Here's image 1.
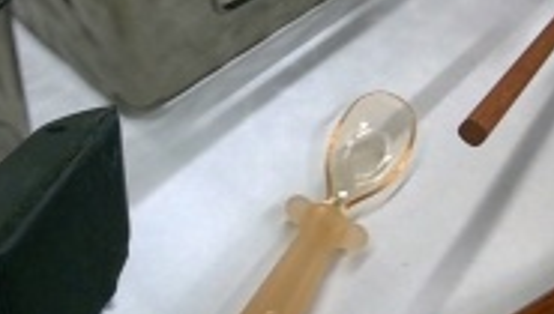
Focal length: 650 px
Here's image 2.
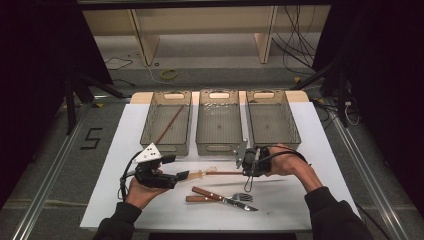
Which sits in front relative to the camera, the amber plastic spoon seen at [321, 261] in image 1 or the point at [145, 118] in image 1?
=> the amber plastic spoon seen at [321, 261] in image 1
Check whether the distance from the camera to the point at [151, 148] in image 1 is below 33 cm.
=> yes
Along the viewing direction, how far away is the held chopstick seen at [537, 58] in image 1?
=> 20.3 cm
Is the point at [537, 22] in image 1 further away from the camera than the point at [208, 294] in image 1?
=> yes
